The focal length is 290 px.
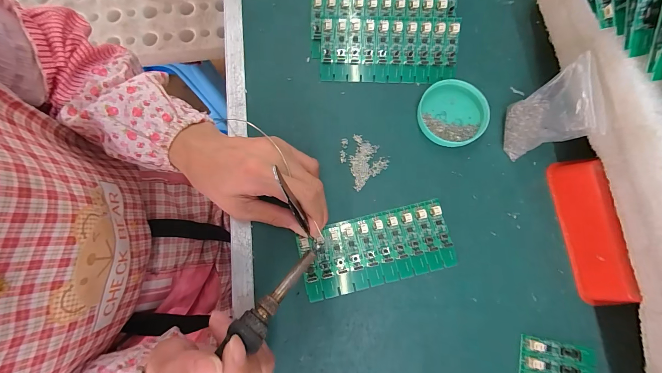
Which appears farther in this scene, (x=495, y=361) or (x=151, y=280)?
(x=151, y=280)

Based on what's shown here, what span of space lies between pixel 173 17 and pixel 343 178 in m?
0.525

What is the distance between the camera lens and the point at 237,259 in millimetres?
268

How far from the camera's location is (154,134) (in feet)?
0.803

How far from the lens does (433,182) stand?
0.287 m

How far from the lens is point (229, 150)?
23.1 centimetres

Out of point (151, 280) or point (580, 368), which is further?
point (151, 280)

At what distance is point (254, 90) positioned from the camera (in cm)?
30.8

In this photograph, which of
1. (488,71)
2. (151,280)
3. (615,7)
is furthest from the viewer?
(151,280)

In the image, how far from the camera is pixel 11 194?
18.3cm

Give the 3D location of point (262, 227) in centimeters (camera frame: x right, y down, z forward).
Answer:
(-6.6, 3.9, 27.8)

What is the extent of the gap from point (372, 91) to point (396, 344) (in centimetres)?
24.4

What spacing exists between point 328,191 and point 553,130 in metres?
0.199

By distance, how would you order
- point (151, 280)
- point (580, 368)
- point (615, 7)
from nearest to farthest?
point (615, 7)
point (580, 368)
point (151, 280)

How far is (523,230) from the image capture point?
0.903 ft

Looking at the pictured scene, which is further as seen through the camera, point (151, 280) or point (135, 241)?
point (151, 280)

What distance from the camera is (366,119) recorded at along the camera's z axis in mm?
301

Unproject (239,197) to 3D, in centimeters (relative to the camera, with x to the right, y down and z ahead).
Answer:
(-7.4, 0.9, 23.8)

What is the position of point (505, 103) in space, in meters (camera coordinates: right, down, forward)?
(0.181, -0.086, 0.303)

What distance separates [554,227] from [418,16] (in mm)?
245

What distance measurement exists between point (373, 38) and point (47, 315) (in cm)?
35.7

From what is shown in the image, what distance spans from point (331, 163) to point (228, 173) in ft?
0.343

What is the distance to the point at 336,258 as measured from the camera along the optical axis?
0.269m
